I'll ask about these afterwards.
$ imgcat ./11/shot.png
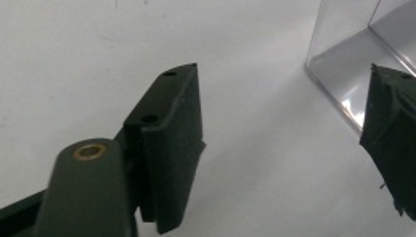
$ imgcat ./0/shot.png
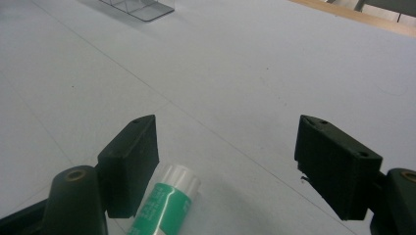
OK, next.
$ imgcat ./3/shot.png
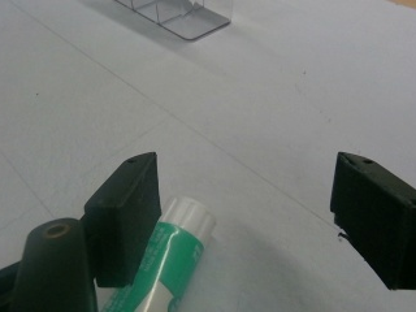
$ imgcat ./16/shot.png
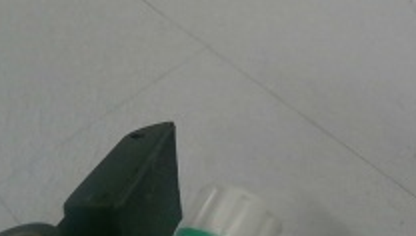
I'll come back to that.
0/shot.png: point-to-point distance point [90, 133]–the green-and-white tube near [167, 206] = 101 mm
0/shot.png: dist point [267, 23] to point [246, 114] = 186 mm
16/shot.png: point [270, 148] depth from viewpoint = 152 mm
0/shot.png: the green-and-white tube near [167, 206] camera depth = 118 mm
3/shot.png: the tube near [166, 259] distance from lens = 112 mm
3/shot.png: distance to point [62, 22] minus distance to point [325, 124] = 84 mm
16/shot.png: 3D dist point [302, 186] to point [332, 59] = 62 mm
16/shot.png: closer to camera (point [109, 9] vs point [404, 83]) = point [404, 83]
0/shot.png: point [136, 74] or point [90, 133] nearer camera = point [90, 133]
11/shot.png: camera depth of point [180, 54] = 163 mm
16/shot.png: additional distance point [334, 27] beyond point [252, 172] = 41 mm
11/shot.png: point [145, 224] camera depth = 127 mm
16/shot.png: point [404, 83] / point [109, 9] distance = 132 mm
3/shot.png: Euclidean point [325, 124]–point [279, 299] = 120 mm
